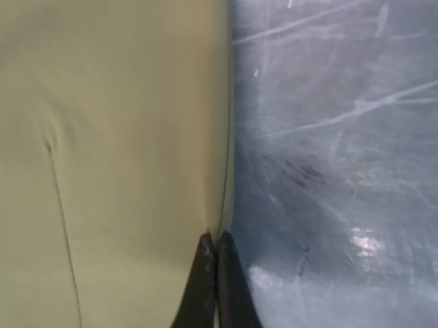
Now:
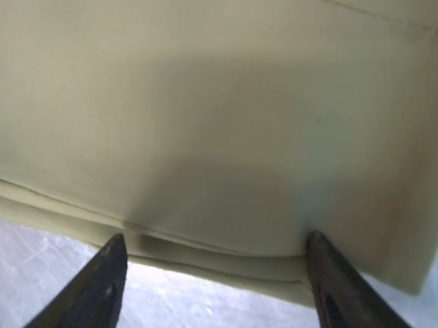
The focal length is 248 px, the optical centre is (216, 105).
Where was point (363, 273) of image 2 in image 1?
moved
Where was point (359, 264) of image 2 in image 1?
moved
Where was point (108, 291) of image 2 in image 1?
on the gripper
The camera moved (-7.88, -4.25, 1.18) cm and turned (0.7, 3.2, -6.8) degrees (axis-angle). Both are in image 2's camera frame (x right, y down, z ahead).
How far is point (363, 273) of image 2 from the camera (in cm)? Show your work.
Same point in image 1: it moved, so can't triangulate
Depth by eye: about 9.4 cm
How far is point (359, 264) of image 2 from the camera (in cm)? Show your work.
Same point in image 1: it moved, so can't triangulate
Depth by eye: about 9.3 cm
